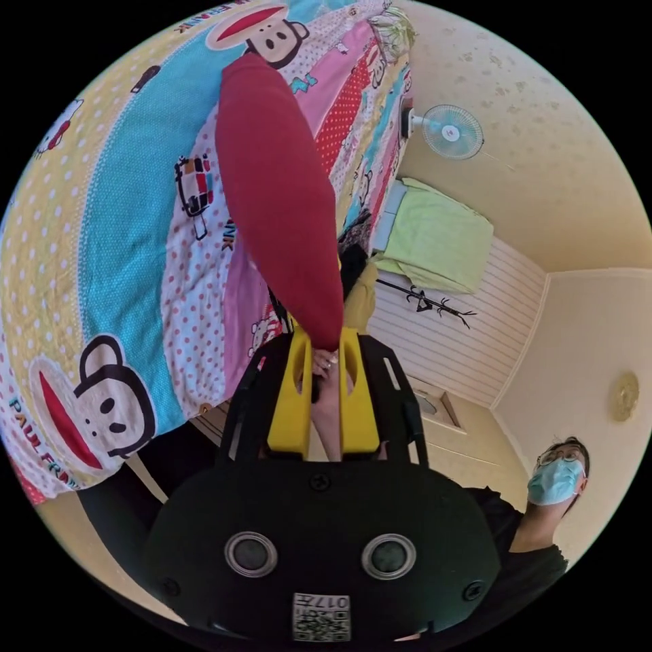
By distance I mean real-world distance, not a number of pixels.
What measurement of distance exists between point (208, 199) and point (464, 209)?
2.342 meters

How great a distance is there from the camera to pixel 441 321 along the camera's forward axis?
2077 millimetres

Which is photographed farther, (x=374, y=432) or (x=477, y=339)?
(x=477, y=339)

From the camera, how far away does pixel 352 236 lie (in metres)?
0.658

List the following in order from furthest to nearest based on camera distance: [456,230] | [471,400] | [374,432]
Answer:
[471,400] → [456,230] → [374,432]

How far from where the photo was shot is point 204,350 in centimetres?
26.2

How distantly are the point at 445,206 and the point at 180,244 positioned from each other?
225.2cm

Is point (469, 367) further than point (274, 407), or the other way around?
point (469, 367)

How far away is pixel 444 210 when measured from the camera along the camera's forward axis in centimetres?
150.3

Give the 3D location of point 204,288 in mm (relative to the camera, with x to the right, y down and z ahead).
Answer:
(-171, -62, 226)

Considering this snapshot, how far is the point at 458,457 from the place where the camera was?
1.114m

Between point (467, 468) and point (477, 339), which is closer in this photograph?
point (467, 468)

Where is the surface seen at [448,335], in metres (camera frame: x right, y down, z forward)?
(1.476, 0.023, 2.092)

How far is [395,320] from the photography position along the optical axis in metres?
2.237

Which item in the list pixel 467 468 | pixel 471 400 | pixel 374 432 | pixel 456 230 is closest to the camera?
pixel 374 432

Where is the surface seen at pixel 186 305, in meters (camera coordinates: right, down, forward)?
(-0.188, -0.036, 0.209)

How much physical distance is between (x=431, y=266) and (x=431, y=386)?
1.534 metres

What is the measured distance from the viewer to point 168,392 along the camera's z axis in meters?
0.205

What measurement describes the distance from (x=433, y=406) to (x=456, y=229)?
77.97 inches

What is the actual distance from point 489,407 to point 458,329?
1.325 meters

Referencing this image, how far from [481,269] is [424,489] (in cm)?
235.9

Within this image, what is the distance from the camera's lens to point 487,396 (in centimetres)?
204.8

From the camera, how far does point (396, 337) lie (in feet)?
7.500
